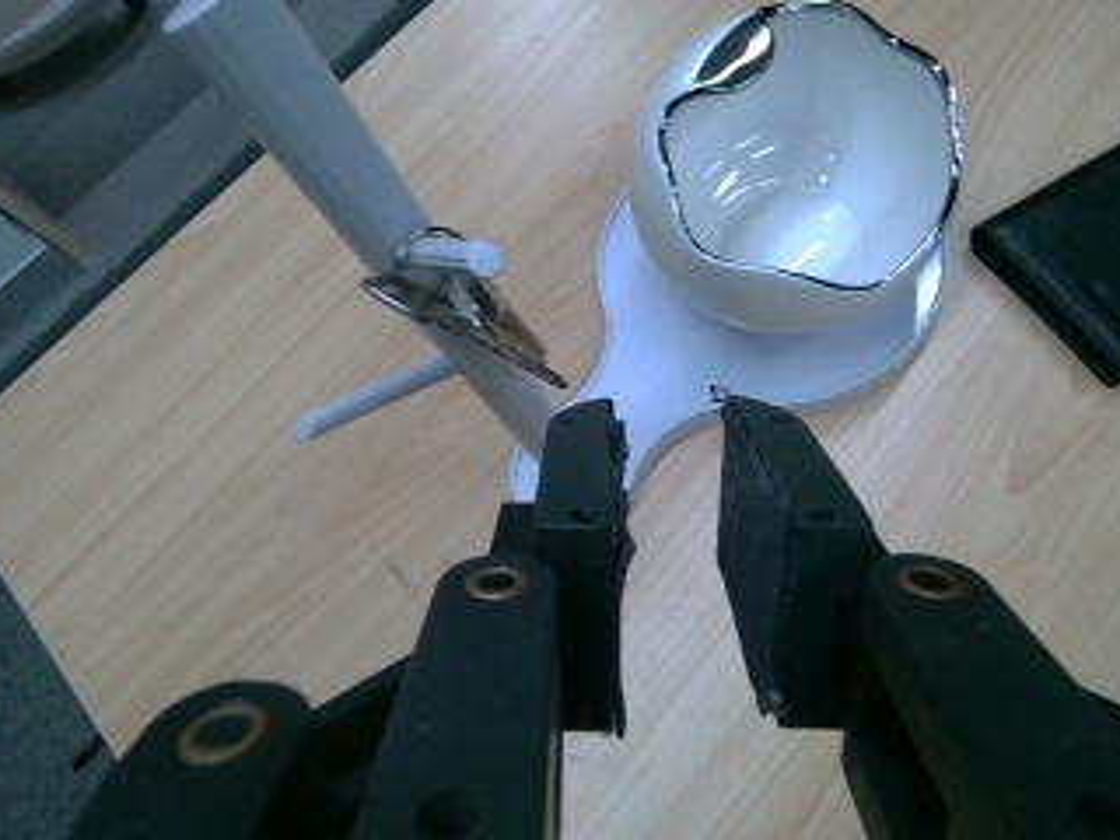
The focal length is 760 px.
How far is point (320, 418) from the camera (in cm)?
20.5
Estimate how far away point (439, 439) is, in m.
0.381
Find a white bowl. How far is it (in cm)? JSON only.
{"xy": [799, 134], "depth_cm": 36.3}
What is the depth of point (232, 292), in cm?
44.8
